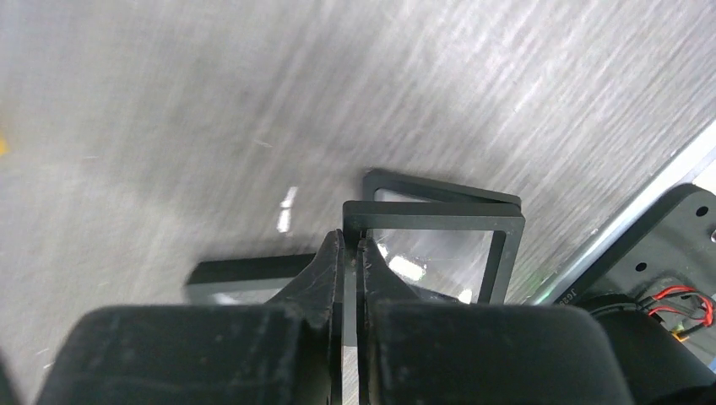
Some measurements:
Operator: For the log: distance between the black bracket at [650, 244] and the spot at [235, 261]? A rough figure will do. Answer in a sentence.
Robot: As the crow flies, the black bracket at [650, 244] to the spot at [235, 261] is 226 mm.
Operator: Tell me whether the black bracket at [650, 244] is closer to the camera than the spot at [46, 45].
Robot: nope
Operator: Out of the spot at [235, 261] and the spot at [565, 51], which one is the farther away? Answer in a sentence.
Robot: Between the spot at [565, 51] and the spot at [235, 261], the one that lies farther from the camera is the spot at [235, 261].
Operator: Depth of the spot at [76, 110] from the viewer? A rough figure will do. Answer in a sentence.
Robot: The spot at [76, 110] has a depth from the camera of 163 mm.
